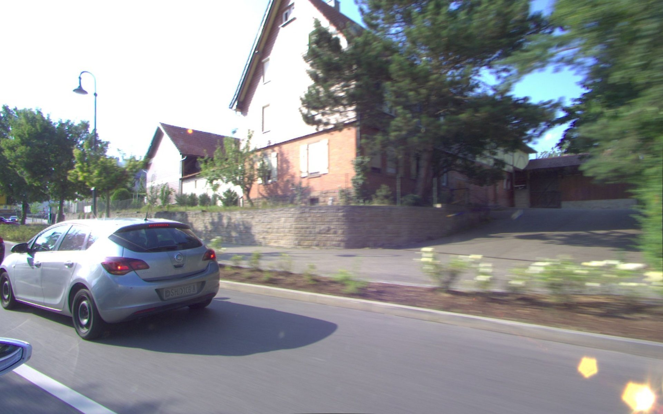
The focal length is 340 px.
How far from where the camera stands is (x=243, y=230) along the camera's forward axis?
1700 cm

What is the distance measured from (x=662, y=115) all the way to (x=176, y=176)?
3382 centimetres

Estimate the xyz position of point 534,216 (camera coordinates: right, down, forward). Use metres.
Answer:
(11.83, 0.19, 19.78)

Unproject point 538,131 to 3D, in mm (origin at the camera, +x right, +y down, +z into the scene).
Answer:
(7087, -2685, 11633)

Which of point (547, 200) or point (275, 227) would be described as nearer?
point (275, 227)

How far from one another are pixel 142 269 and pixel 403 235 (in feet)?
35.5

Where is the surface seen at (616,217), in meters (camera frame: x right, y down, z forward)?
(14.67, 0.19, 17.46)

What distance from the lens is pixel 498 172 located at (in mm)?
16767

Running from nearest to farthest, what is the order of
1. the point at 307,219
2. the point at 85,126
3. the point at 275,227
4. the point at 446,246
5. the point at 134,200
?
the point at 446,246 < the point at 307,219 < the point at 275,227 < the point at 85,126 < the point at 134,200

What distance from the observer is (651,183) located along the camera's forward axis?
8.02 m

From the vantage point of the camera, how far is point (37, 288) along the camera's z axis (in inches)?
187

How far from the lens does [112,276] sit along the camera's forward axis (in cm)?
395

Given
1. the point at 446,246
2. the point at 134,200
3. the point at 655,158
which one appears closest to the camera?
the point at 655,158

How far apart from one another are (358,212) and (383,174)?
4635 millimetres

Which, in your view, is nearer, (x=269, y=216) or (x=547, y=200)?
(x=269, y=216)

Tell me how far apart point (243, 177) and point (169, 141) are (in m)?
19.9

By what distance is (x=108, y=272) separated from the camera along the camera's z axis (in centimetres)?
390

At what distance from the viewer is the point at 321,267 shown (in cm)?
888

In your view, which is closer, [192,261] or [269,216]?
[192,261]

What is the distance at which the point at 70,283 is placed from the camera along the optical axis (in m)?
4.30

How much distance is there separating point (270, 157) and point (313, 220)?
27.5ft

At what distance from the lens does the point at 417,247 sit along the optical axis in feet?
42.7

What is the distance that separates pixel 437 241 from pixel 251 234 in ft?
28.2
